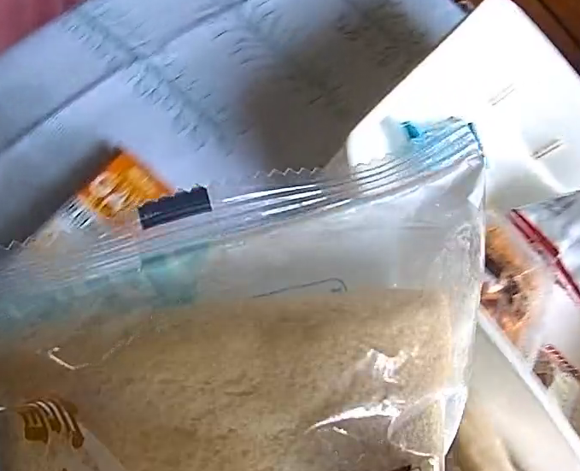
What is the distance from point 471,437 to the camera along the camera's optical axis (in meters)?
0.258

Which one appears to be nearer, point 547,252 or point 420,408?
point 420,408

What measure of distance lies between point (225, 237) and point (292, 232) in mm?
12

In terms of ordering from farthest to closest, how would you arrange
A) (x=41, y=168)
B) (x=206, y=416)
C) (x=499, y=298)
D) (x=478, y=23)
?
(x=478, y=23), (x=499, y=298), (x=41, y=168), (x=206, y=416)

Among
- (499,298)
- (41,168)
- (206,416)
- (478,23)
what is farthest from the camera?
(478,23)

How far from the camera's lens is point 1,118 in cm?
27.8

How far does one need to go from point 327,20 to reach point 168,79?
145 mm

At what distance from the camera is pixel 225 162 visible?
32.0 centimetres

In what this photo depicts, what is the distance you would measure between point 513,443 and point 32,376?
306 mm

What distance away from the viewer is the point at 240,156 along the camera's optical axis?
32.5cm

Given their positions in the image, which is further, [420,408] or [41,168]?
[41,168]

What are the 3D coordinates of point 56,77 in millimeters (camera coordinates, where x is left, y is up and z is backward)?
(141, 105, -299)

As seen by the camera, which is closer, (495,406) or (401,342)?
(401,342)

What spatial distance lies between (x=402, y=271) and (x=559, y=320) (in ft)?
1.178

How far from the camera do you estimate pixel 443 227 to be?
3.90 inches

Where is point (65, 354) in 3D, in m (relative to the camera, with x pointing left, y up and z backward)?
(0.040, -0.021, -0.087)

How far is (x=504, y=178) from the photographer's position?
0.409 meters

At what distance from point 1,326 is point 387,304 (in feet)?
0.237

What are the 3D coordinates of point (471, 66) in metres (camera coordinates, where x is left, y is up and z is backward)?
(-0.153, 0.146, -0.409)

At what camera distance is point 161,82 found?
32.3 cm

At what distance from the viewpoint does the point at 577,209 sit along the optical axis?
1.161 feet

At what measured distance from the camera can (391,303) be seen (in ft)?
0.311

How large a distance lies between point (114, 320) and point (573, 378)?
1.232ft
